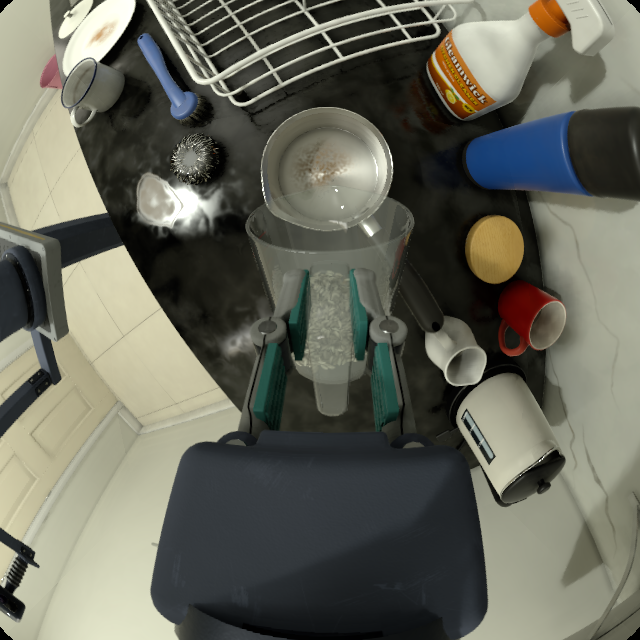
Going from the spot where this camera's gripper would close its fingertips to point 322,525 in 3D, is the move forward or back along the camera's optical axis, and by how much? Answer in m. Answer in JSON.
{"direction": "back", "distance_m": 0.096}

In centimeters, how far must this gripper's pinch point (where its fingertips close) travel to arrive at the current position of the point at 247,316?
28.7

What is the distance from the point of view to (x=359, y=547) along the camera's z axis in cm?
3.6

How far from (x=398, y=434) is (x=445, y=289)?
0.342 metres

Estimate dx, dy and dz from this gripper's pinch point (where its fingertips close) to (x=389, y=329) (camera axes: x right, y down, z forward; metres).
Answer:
(0.021, 0.012, -0.037)

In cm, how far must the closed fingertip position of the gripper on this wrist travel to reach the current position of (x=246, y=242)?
25.9

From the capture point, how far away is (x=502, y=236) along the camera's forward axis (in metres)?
0.301

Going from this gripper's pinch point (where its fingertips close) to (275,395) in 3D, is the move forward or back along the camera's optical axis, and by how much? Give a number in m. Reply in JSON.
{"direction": "back", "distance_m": 0.046}

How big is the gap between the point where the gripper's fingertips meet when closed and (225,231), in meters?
0.275

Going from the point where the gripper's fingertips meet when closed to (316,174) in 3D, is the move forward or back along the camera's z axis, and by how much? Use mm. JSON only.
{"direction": "forward", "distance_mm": 168}

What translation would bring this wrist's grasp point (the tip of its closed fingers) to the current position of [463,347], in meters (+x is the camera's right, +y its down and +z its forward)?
(0.171, 0.042, 0.158)

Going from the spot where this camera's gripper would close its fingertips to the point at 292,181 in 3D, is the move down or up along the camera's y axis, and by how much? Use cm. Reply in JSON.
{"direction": "up", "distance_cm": 16.8}

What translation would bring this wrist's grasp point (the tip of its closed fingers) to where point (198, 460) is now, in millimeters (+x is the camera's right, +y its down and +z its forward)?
(-32, 40, -86)

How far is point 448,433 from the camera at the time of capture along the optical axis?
0.442 metres

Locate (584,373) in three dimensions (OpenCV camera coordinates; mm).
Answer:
(442, 89, 284)

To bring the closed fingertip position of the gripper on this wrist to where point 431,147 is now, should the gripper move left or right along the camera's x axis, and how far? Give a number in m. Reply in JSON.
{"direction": "right", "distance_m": 0.143}

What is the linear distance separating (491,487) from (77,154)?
2.320 meters

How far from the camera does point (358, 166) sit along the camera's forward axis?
0.974ft

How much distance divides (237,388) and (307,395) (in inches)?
5.08

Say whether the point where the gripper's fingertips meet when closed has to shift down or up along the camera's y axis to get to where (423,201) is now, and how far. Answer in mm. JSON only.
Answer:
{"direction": "up", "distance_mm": 150}
